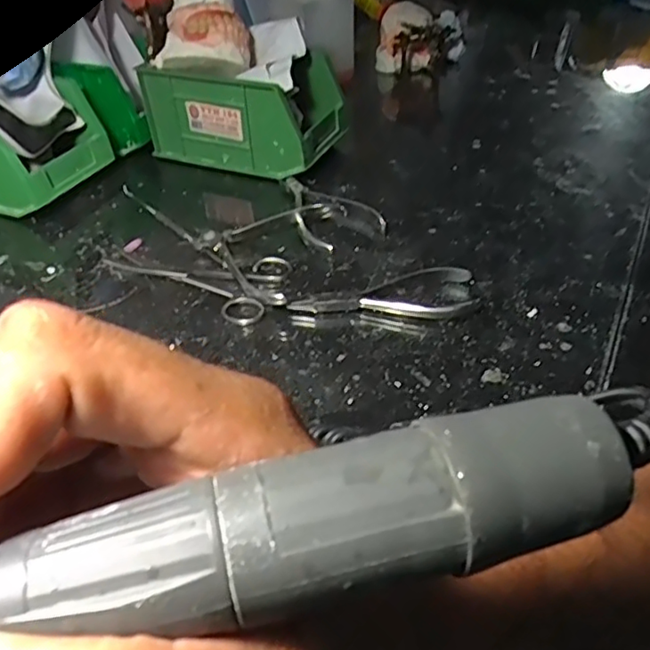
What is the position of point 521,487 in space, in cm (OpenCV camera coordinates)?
(3.4, 2.8, 10.3)

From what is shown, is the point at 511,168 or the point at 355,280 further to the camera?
the point at 511,168

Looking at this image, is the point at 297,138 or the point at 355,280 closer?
the point at 355,280

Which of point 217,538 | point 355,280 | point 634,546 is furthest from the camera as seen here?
point 355,280

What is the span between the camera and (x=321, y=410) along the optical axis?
340 mm

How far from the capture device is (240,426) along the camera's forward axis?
115 millimetres

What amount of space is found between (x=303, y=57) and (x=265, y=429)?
1.733 ft

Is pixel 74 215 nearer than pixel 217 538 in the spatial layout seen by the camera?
No

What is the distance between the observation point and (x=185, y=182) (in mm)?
608

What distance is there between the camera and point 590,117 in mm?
660

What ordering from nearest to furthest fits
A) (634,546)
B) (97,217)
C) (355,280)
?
(634,546), (355,280), (97,217)

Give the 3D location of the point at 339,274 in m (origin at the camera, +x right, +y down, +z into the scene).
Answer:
(0.011, -0.037, 0.440)

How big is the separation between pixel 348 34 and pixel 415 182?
30.4 cm

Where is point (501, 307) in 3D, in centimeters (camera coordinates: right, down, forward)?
(11.8, -1.2, 40.2)

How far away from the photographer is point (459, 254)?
0.452 metres

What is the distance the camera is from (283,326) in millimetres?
402

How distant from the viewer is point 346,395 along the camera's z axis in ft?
1.138

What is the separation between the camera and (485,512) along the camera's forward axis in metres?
0.100

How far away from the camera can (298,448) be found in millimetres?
122

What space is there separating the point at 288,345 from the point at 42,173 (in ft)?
0.923

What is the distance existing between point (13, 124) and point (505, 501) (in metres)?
0.470

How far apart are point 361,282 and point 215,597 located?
0.352 meters

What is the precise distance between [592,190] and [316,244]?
0.835 feet
